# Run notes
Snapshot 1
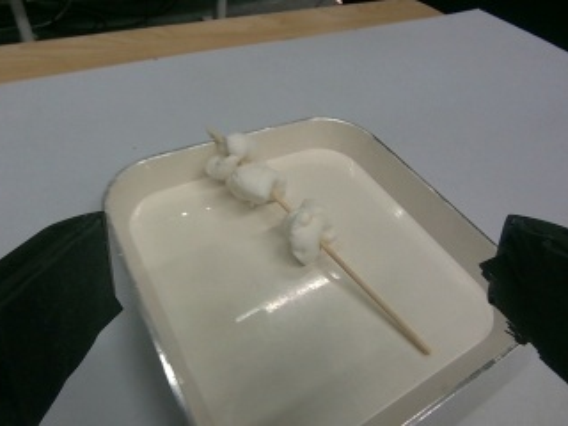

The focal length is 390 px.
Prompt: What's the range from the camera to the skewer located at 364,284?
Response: 17.4 cm

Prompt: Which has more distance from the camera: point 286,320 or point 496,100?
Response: point 496,100

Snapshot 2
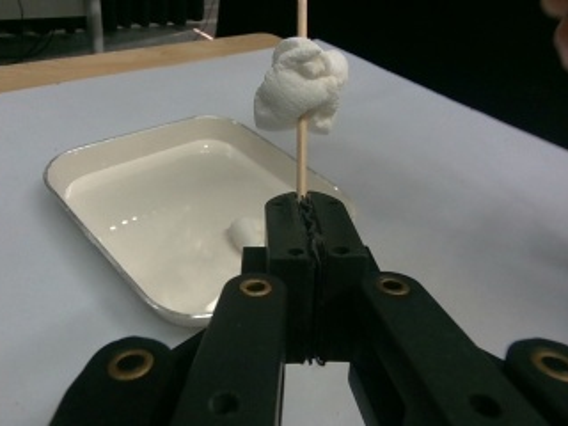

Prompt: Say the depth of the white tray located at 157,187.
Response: 25.3 cm

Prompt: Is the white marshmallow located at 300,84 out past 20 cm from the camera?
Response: no

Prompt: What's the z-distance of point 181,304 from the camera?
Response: 19.0 cm

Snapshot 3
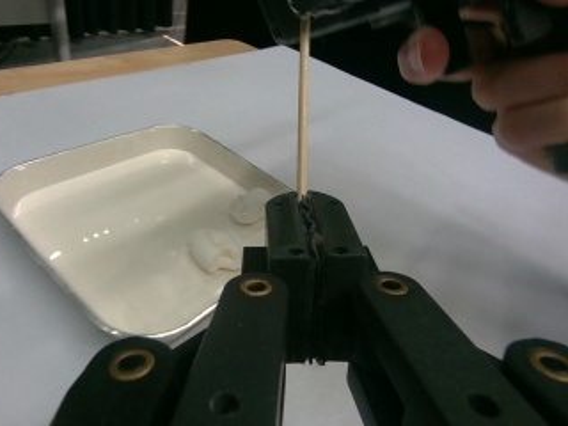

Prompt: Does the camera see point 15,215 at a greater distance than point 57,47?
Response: no

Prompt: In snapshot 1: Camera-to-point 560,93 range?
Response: 34.4 cm

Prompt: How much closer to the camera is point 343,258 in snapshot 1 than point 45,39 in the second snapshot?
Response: 153.9 cm

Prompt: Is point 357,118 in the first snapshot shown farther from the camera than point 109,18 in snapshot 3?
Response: no

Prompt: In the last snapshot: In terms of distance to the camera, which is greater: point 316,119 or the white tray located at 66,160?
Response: point 316,119

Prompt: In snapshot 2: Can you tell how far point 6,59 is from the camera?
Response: 152.8 cm

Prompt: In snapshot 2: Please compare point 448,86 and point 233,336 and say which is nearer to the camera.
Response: point 233,336

